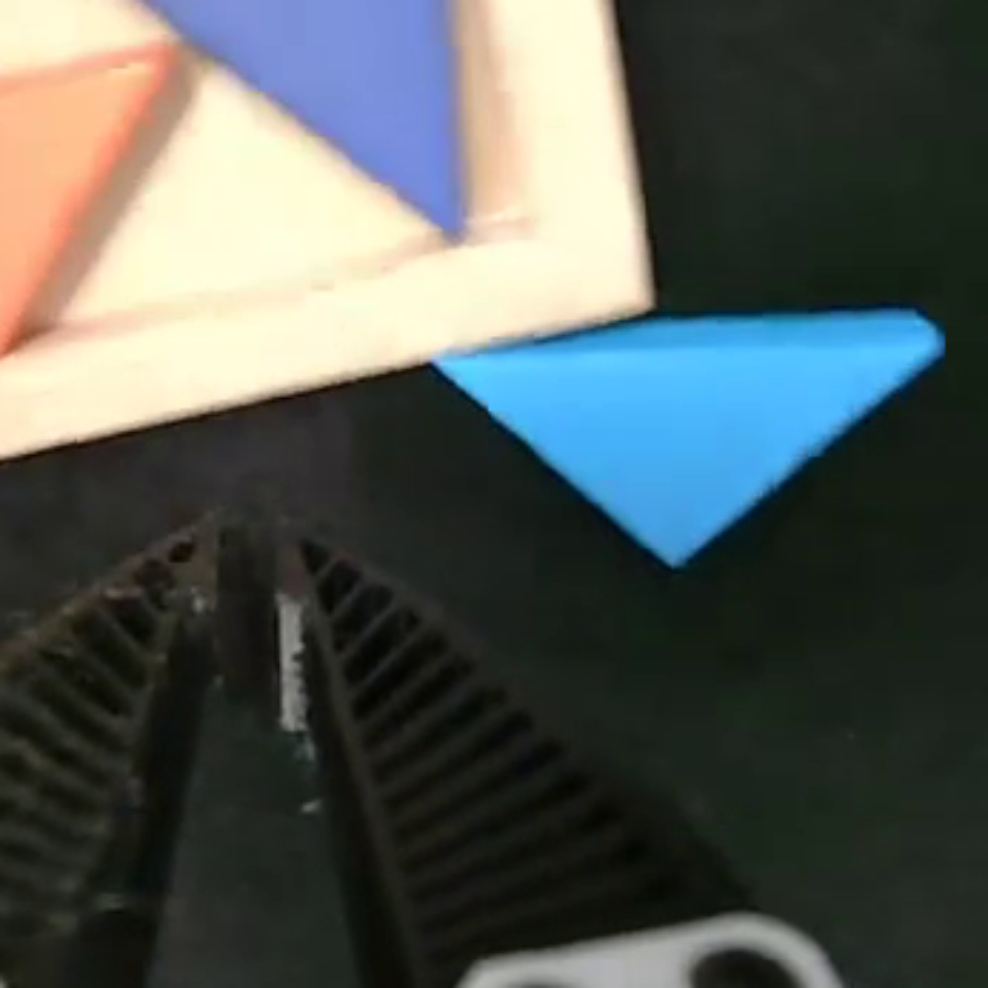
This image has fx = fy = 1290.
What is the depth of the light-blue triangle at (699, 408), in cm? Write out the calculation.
True size: about 2.3 cm
Endpoints: (684, 322), (721, 532)
Size in the image = sqrt((721 - 684)^2 + (532 - 322)^2) = 213 px
Distance = focal length * true size / size in the image = 1290 * 2.3 / 213 = 13.9 cm
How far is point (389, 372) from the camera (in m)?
0.14
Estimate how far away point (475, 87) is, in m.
0.12
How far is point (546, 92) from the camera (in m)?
0.12
